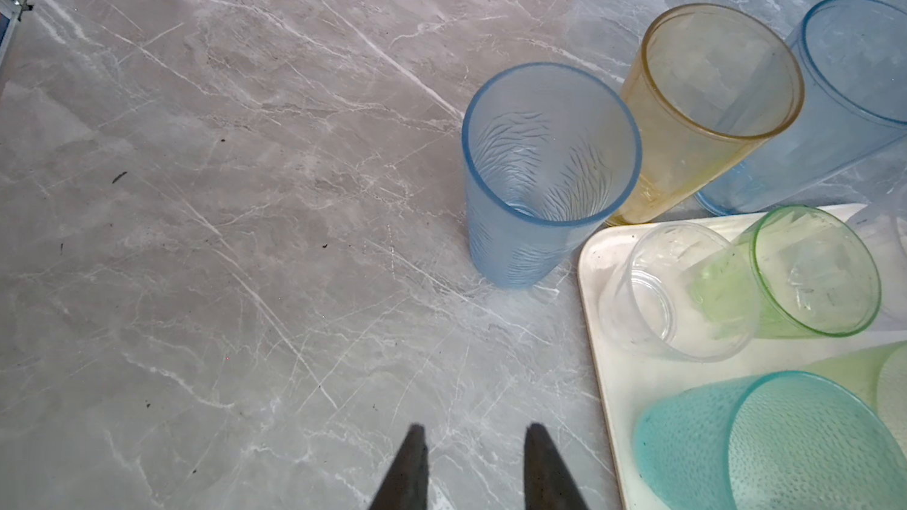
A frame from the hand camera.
Operator: In the camera's view, would moving the gripper a little to the left bring it sideways nearer to the ribbed pale-blue translucent tumbler at (550, 143)?
Robot: No.
Operator: If this photo were rotated a quarter turn anticlockwise, which part would the cream-white rectangular tray at (635, 381) end up in, top or bottom?
Robot: Top.
